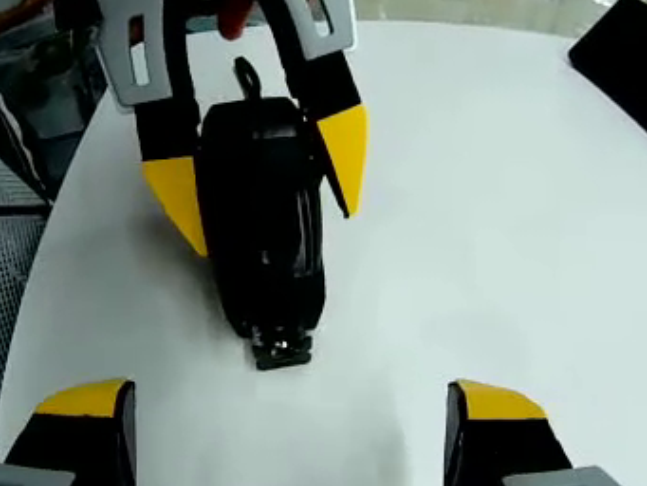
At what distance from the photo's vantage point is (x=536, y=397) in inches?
6.62

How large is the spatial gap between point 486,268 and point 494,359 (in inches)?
2.17

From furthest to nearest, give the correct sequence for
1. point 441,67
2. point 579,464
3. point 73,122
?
1. point 73,122
2. point 441,67
3. point 579,464

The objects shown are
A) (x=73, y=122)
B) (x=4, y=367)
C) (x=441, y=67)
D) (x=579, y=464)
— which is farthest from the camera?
(x=73, y=122)

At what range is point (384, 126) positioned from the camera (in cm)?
29.4

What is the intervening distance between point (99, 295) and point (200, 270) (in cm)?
5.8

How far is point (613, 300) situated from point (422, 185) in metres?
0.15

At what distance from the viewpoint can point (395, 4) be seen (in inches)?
85.69

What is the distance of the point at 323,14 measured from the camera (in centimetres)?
13.6

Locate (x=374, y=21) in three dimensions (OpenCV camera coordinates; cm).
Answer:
(6.8, -26.9, 44.0)

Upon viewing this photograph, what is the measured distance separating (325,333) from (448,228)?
0.10 metres

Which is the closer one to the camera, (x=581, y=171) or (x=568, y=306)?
(x=568, y=306)

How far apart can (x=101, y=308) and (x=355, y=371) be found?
0.436 feet

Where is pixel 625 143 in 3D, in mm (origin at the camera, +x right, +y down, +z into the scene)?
(299, -83, 305)

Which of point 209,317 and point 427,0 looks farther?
point 427,0

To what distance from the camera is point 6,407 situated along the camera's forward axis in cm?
14.4

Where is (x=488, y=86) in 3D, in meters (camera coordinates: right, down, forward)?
(0.164, -0.146, 0.346)

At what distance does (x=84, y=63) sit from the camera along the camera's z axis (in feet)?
3.52

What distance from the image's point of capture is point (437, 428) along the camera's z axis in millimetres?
162

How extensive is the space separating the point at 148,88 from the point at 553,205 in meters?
0.26

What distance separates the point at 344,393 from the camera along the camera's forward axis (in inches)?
6.75

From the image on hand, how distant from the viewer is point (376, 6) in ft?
6.98
